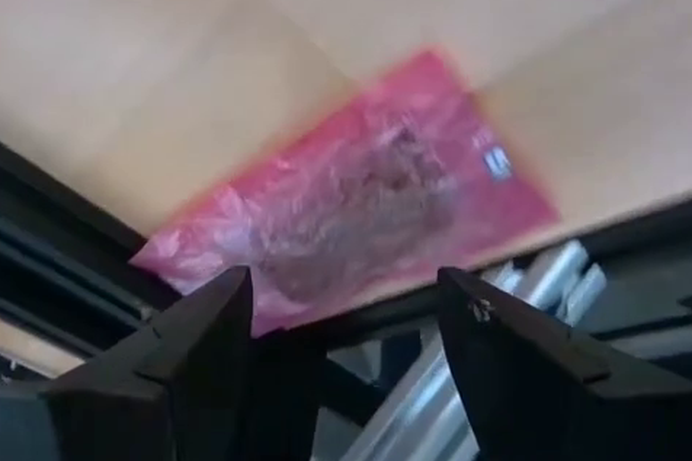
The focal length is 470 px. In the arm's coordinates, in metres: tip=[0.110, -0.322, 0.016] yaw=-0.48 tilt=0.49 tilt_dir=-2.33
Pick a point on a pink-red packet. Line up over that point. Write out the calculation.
Pink-red packet: at (393, 192)
Spot straight below the gripper: (359, 200)
Error right in the image ≈ 0.009 m
Error up in the image ≈ 0.005 m
Image right, in the arm's axes = (cos(yaw), sin(yaw)) = (cos(-0.48), sin(-0.48)) = (0.887, -0.462)
Image up, in the arm's axes = (-sin(yaw), cos(yaw)) = (0.462, 0.887)
Move = error right × image right + error up × image up = 0.009 × (0.887, -0.462) + 0.005 × (0.462, 0.887) = (0.010, 0.000) m
Target = tip + move = (0.110, -0.322) + (0.010, 0.000) = (0.120, -0.322) m
Distance to move = √(0.010² + 0.000²) = 0.010 m
Already lined up (within 0.02 m)? 0.010 < 0.02, so yes
